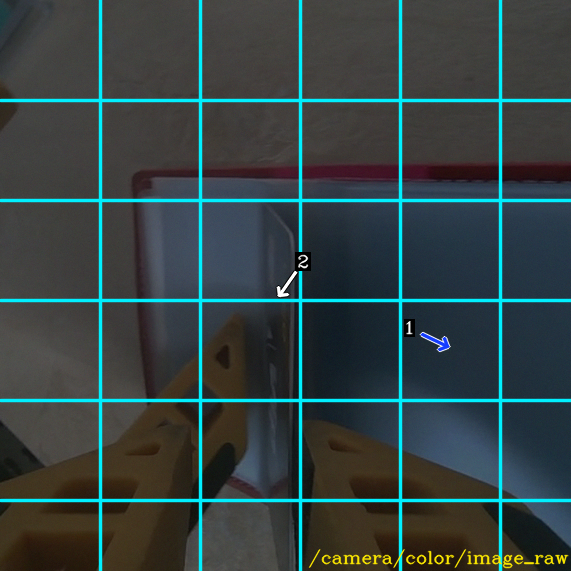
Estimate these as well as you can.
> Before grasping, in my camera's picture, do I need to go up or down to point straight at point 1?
Move up in the image.
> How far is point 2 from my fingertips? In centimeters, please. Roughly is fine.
Around 4 cm to point 2.
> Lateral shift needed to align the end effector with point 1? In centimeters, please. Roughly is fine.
Estimate: 4 cm right.
